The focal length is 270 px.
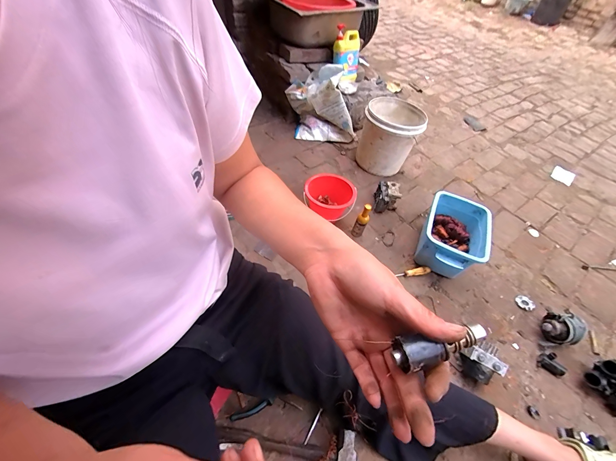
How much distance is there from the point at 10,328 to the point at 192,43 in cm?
24.3

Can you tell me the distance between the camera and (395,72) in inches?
83.26

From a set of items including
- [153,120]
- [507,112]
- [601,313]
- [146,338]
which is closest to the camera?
[153,120]

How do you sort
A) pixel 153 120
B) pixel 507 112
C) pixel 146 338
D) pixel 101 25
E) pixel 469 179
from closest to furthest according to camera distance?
pixel 101 25 → pixel 153 120 → pixel 146 338 → pixel 469 179 → pixel 507 112

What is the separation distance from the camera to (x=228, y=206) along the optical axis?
38.0 cm

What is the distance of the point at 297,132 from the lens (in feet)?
4.580

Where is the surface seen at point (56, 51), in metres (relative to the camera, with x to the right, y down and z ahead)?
(-0.133, -0.095, 0.141)

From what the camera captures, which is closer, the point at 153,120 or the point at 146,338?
the point at 153,120

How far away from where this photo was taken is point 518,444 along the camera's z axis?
0.527 metres

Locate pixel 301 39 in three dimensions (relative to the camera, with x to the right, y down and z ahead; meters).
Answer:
(-0.030, -0.921, 1.279)

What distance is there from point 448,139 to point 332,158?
0.798 m

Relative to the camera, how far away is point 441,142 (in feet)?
5.223

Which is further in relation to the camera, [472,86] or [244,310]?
[472,86]

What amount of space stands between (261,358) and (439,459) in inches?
20.13

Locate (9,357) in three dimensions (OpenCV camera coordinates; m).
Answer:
(-0.275, 0.118, 0.245)

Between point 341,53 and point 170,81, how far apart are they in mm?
1375

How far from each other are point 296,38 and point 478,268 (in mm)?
1305

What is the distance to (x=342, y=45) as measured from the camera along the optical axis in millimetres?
1283

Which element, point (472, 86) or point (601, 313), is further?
point (472, 86)

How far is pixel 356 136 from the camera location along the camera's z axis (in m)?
1.421

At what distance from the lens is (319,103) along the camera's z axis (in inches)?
50.80

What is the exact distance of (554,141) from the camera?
5.549 feet

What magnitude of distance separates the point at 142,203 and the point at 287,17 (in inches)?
56.47
